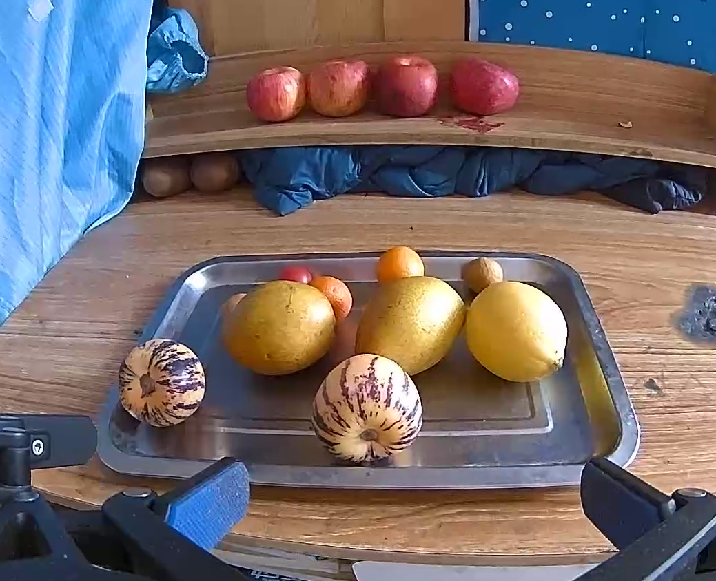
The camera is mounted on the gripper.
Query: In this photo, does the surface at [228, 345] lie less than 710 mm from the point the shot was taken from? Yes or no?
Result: yes
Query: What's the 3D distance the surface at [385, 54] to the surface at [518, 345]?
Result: approx 388 mm
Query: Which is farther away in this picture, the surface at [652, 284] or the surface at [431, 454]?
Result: the surface at [652, 284]
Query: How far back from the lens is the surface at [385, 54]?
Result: Depth: 519 mm.
